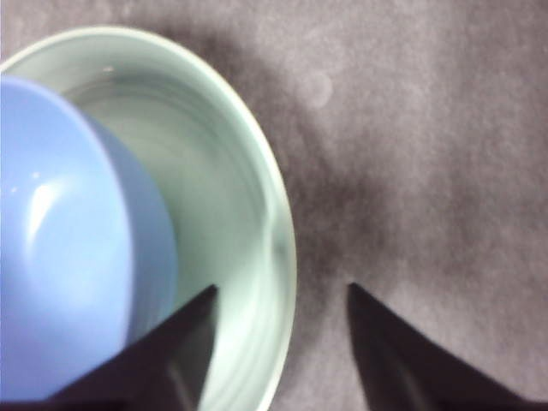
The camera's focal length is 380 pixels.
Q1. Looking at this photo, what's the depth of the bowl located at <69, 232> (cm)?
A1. Approximately 18.4 cm.

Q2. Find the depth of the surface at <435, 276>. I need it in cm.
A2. Depth: 13.8 cm.

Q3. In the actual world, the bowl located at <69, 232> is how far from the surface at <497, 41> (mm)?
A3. Roughly 197 mm.

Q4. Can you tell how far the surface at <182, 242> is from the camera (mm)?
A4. Around 172 mm.

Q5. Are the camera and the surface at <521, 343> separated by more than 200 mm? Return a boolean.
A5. false

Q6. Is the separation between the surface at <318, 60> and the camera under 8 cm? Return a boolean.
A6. false

